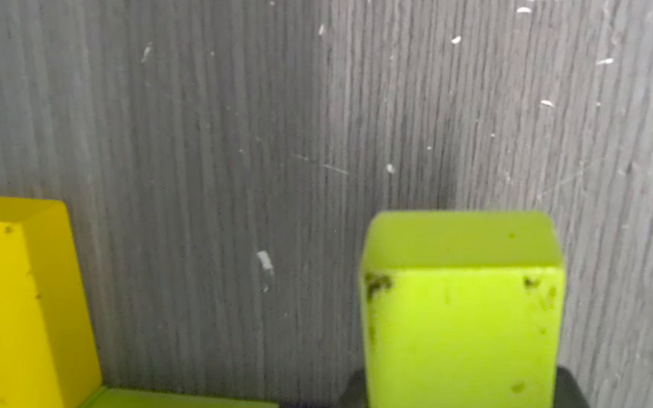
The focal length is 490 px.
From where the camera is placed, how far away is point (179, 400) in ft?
0.593

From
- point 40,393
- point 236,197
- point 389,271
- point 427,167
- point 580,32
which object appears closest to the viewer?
point 389,271

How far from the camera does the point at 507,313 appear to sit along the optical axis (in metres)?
0.071

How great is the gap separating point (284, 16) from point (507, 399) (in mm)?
94

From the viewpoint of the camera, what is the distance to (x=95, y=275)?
0.584ft

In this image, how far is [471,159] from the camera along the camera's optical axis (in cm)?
11.8

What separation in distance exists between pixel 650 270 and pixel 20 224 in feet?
0.549

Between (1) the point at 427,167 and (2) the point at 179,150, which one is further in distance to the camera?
(2) the point at 179,150

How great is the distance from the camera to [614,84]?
0.321 feet

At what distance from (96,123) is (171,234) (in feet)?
0.116

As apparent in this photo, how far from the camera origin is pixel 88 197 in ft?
0.548

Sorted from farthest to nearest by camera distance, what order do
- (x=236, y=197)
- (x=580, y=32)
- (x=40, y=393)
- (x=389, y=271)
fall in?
(x=40, y=393) > (x=236, y=197) > (x=580, y=32) > (x=389, y=271)

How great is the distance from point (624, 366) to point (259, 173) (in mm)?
110

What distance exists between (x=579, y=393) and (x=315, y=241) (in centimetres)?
7.9

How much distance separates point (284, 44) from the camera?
125mm

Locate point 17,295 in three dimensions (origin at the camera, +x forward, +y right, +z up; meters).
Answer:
(0.169, -0.083, -0.022)

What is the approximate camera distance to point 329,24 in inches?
4.69

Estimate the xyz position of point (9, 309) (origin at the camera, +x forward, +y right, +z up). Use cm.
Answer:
(17.2, -8.5, -2.6)

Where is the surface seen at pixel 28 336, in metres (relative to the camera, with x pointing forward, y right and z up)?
(0.174, -0.081, -0.033)

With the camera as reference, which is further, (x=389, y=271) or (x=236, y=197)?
(x=236, y=197)

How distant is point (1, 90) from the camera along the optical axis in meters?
0.163

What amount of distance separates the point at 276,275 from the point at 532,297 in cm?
9.4
